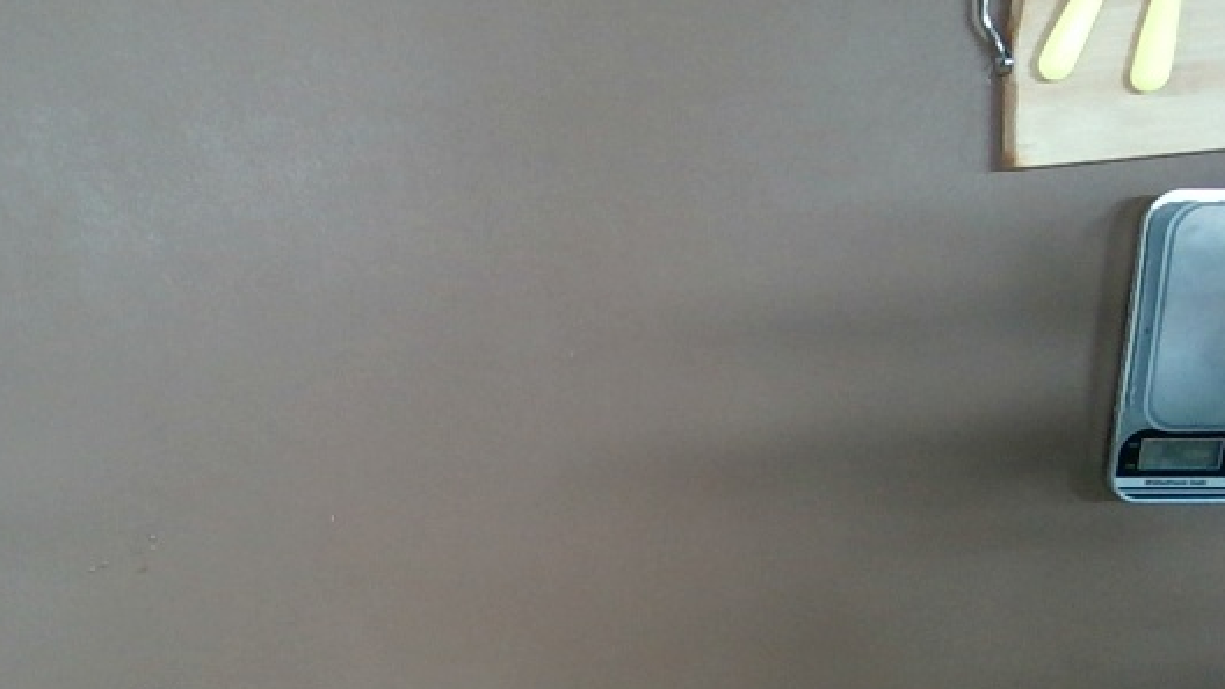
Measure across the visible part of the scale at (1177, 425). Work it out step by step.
Physical size ≈ 20.3 cm
Edge pixels: (1175, 193), (1175, 502)
Size in pixels = 502 − 193 = 309 px
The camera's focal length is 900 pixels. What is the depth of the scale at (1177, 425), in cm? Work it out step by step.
Depth = focal length × physical size / size in pixels = 900 × 20.3 / 309 = 59.1 cm
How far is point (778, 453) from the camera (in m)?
0.614
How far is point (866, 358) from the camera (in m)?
0.601
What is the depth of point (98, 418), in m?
0.612
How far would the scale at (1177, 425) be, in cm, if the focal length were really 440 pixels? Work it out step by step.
Depth = focal length × physical size / size in pixels = 440 × 20.3 / 309 = 28.9 cm
